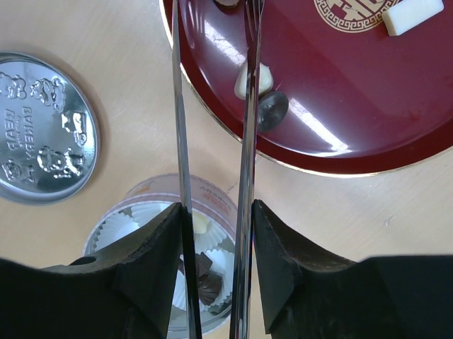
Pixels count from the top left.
As seen from the camera, a string stretched from the gripper to the embossed round silver lid would run in which direction, left or right?
Left
Suppose the embossed round silver lid gets bumped leftward in the photo. Does that move it toward the centre?
No
